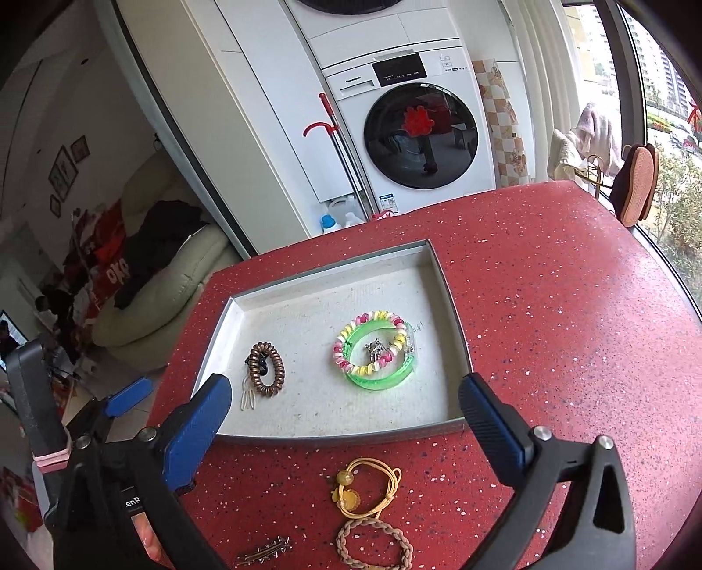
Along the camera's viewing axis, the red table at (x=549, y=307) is 21.5 cm out.
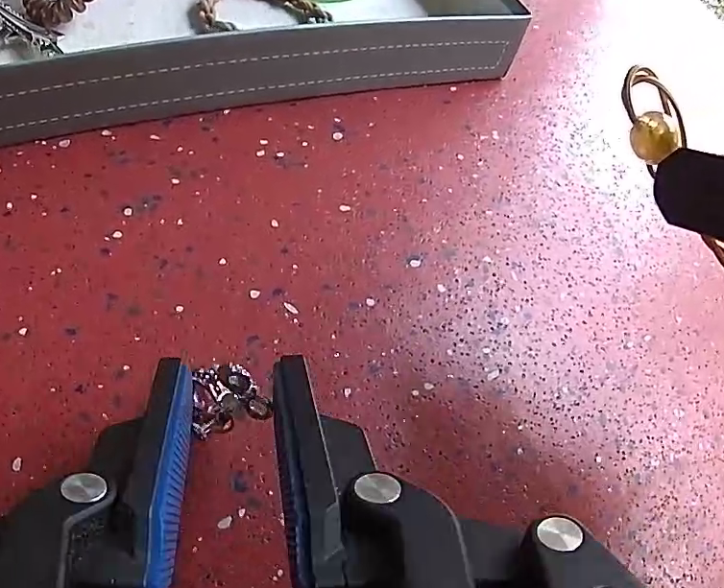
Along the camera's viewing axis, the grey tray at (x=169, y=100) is 18.9 cm out.
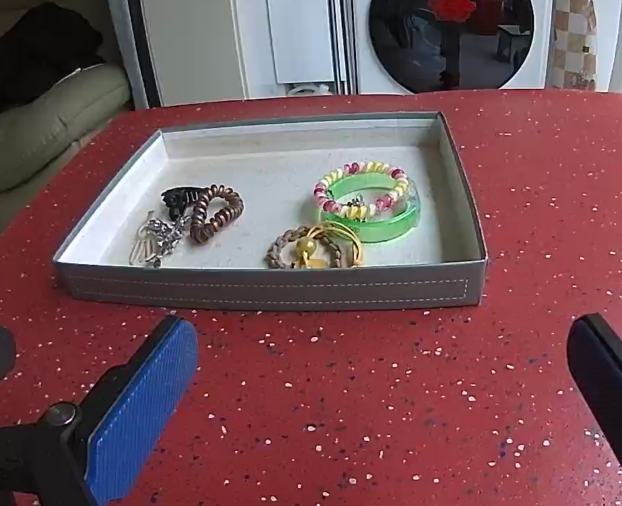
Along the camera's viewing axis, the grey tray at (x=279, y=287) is 25.6 cm out.
